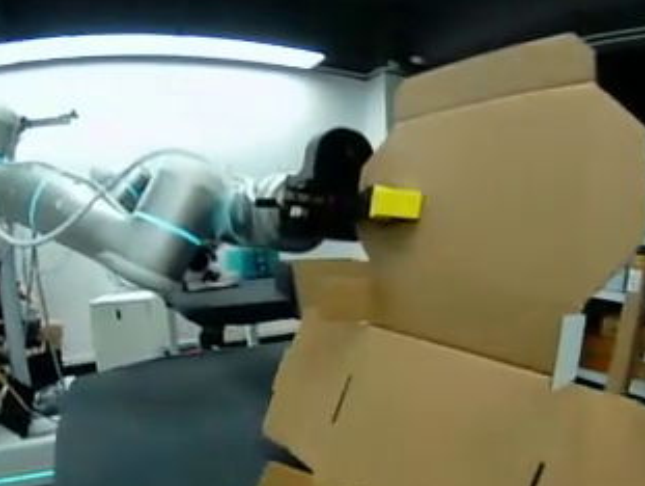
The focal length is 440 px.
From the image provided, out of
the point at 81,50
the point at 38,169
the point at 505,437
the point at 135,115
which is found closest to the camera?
the point at 505,437

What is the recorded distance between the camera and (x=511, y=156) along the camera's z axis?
0.860ft

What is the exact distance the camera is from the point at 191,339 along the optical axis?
297.9cm

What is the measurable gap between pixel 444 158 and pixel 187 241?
0.343 meters

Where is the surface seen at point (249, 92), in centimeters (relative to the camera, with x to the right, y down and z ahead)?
(-61.3, -128.4, 349.1)

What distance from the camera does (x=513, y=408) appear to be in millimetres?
224

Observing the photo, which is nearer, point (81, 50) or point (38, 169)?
point (38, 169)

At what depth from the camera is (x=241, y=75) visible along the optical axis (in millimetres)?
3452

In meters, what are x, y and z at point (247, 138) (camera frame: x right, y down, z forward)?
(-0.612, -0.876, 3.488)

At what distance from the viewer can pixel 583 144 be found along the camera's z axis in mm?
215

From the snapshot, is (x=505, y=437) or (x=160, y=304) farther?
(x=160, y=304)

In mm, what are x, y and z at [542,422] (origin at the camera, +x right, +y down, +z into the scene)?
(122, 95, 204)

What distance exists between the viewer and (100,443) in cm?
43.9

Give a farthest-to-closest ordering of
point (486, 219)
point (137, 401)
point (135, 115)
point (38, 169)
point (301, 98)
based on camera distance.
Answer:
point (301, 98) > point (135, 115) > point (137, 401) > point (38, 169) > point (486, 219)

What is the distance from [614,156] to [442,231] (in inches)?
5.50

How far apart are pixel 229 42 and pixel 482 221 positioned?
318.6 centimetres

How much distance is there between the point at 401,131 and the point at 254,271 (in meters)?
2.048

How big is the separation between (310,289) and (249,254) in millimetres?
948

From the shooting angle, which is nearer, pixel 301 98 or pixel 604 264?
pixel 604 264

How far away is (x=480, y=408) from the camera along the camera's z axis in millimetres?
247

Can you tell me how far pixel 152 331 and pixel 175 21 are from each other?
2.398 meters

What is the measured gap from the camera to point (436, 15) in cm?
345.4

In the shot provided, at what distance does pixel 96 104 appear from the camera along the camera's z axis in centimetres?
290.2
